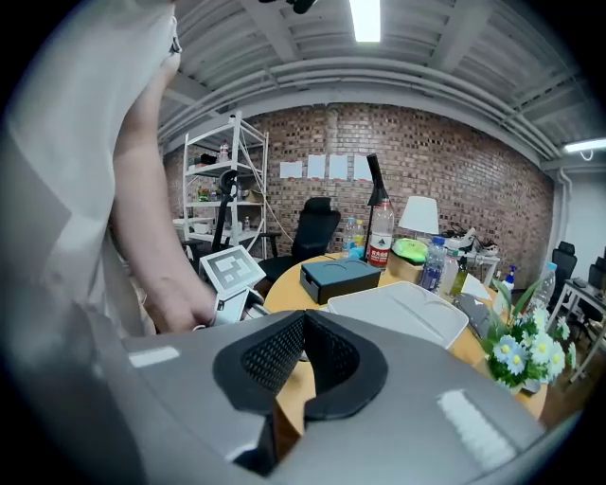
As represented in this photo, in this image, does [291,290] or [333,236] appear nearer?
[291,290]

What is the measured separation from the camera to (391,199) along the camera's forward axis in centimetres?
137.7

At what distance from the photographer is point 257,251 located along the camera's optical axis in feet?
6.499

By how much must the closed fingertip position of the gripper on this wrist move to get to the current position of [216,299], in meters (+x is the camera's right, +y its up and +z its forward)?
(-0.082, -0.006, 0.019)

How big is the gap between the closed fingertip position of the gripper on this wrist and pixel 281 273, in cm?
104.4

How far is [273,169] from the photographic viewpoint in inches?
65.40

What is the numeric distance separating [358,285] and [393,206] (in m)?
1.365

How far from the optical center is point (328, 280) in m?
0.377

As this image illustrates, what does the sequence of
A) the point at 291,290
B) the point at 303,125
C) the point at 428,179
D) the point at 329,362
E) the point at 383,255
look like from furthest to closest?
the point at 303,125, the point at 428,179, the point at 383,255, the point at 291,290, the point at 329,362

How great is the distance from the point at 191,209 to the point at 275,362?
2905 mm

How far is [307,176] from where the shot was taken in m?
1.588

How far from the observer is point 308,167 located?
5.108ft

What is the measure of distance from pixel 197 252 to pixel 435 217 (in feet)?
5.451

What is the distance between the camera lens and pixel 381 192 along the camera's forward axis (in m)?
0.583

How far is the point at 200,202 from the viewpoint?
1.418 m

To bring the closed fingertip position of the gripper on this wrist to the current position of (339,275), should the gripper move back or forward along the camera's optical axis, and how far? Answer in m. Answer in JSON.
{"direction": "forward", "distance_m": 0.308}

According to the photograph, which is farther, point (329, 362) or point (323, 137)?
point (323, 137)

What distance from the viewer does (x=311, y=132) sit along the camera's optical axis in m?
1.432

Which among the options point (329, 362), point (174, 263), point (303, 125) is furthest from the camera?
point (303, 125)

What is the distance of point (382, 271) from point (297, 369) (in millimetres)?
492

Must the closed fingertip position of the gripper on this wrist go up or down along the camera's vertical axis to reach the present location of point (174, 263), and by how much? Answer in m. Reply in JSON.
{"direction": "up", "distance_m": 0.029}

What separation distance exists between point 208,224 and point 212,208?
61.6cm

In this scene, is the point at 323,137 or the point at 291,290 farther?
the point at 323,137

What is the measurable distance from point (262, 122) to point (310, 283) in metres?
2.116

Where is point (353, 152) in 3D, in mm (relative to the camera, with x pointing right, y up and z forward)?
(542, 988, 1375)

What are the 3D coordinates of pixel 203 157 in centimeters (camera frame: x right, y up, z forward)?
(-115.7, 96.3, 129.2)

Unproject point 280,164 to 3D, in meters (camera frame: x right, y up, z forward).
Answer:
(-0.291, 0.958, 1.626)
